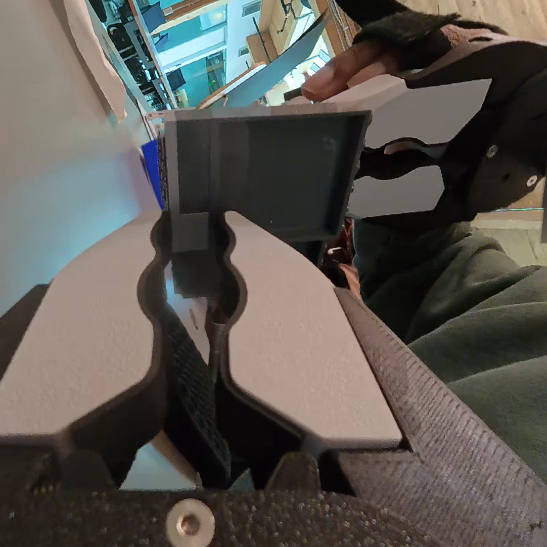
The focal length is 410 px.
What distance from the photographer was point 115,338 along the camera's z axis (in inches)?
2.99

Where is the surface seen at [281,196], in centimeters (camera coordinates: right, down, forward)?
(0.1, -2.7, 14.0)

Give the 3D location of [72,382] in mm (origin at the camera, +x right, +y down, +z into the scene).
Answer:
(-35, 19, 66)

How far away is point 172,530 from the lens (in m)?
0.050

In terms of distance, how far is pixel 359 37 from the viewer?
0.197 metres

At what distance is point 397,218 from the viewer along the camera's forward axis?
21.8 cm

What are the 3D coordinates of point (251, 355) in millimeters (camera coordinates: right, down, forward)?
(-5, 15, 79)

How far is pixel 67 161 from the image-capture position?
0.273 meters

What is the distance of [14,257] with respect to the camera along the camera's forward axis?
0.528 feet

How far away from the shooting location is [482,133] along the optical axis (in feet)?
0.673

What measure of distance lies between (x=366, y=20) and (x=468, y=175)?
0.372ft

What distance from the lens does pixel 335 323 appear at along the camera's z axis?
89mm

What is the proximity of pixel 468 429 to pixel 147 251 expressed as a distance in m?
0.074

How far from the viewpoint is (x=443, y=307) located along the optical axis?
1.296ft
